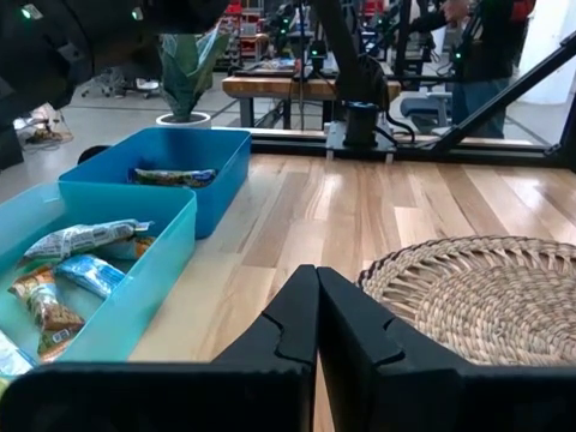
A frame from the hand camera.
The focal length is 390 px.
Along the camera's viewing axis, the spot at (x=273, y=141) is 0.795 m out.
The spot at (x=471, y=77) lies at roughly 1.978 m from the camera.
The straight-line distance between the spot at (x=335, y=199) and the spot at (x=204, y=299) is 0.274 m.
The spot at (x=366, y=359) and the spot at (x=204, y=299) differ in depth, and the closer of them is the spot at (x=366, y=359).
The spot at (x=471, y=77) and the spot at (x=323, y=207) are 1.821 m apart.
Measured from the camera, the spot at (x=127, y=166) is 0.607 m away.
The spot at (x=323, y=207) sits 0.543 m from the camera.
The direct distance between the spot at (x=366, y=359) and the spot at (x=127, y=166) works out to 0.614 m.
